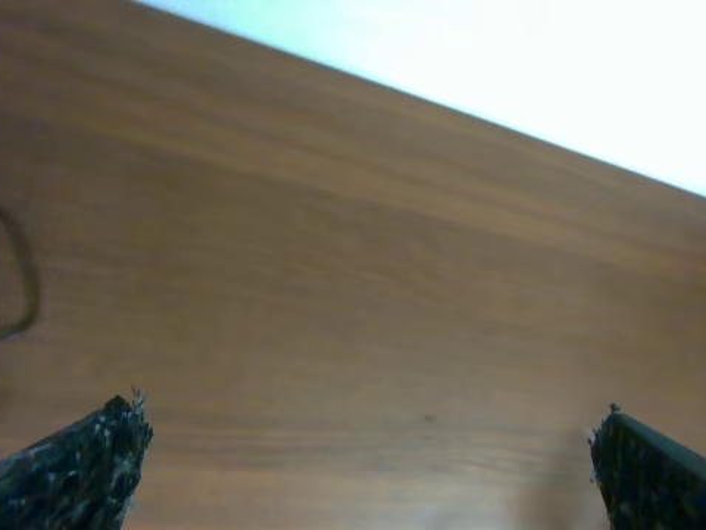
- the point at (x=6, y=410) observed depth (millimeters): 377
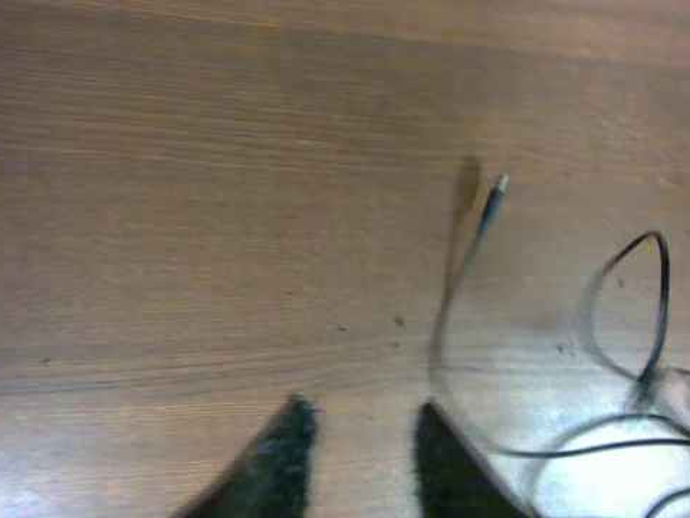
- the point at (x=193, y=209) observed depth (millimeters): 346
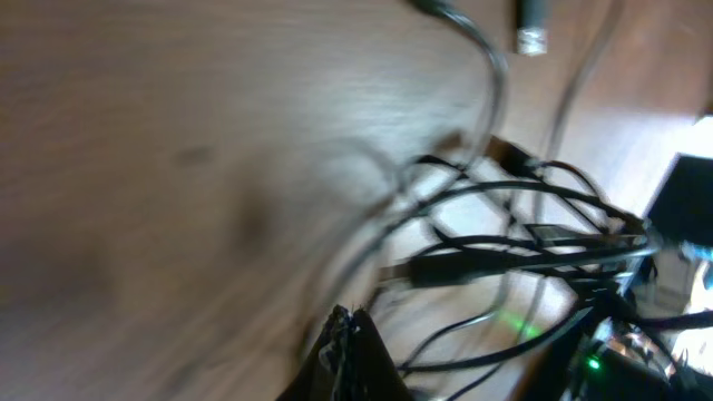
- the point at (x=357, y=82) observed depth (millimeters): 141
